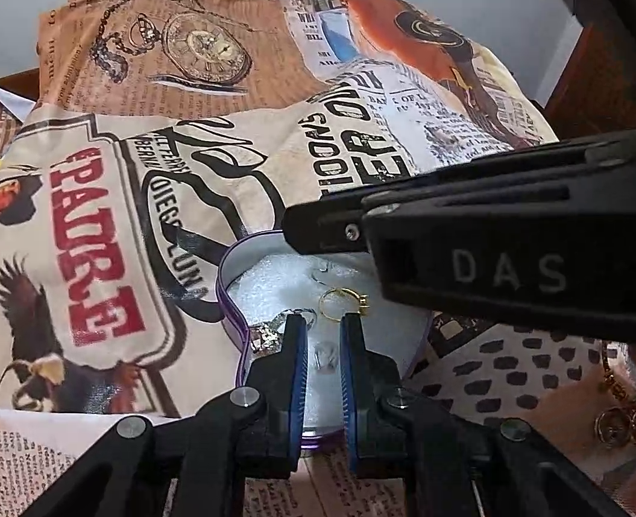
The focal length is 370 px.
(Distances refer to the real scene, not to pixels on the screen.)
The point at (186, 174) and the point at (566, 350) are 9.6in apart.
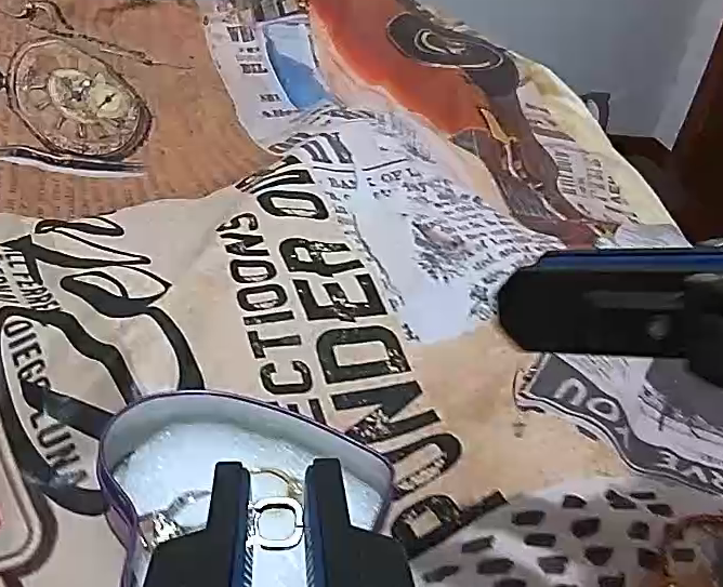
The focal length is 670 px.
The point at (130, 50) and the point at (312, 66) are 8.0in apart.
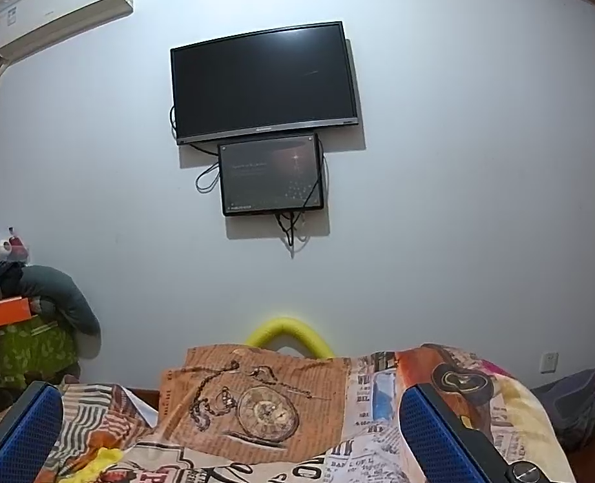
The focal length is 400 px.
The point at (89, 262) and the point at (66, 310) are 10.4in apart.
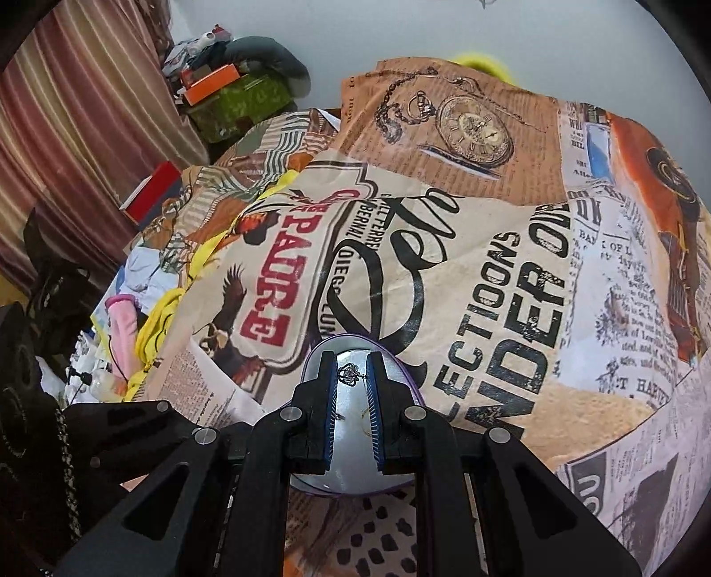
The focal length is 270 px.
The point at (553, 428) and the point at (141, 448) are 8.8in apart.
